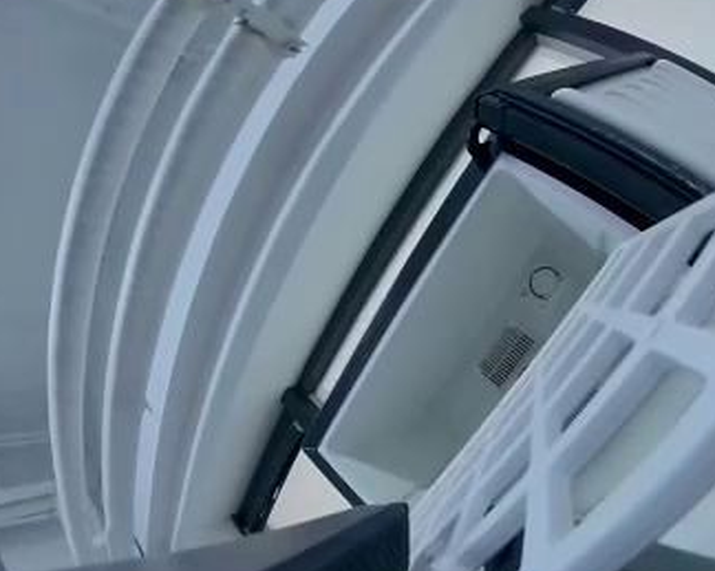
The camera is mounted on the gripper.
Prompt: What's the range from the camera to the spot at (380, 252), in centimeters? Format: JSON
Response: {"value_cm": 116.8}

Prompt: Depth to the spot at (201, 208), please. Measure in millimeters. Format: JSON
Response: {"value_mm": 938}

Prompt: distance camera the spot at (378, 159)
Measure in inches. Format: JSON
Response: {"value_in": 38.7}

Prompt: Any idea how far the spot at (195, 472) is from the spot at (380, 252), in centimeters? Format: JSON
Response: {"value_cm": 124.2}

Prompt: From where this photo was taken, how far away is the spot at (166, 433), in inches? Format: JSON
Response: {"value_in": 50.4}

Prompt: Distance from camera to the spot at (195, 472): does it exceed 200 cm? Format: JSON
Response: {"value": false}

